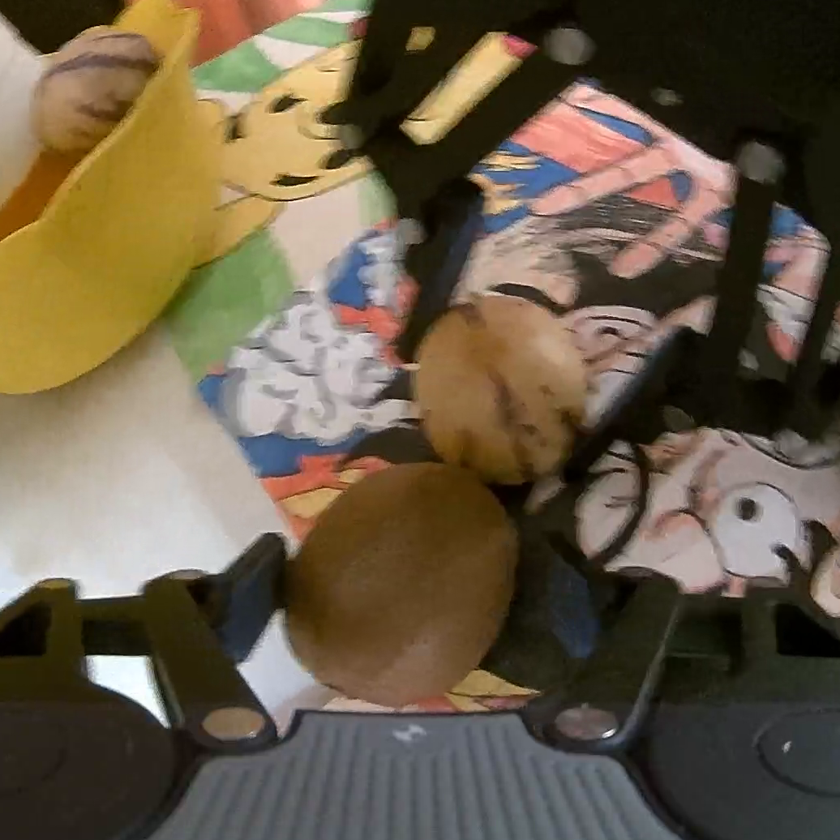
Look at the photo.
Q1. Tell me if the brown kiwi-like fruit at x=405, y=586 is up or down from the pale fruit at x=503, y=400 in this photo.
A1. Down.

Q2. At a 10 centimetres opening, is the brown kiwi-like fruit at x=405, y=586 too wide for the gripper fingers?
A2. Nope.

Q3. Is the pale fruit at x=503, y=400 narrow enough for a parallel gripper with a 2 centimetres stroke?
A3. Nope.

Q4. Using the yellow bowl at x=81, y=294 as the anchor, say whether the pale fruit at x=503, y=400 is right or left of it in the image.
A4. Right.

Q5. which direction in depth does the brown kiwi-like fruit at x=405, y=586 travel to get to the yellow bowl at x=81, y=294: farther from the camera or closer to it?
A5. Farther.

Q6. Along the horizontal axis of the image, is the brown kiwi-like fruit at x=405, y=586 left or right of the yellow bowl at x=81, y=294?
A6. Right.

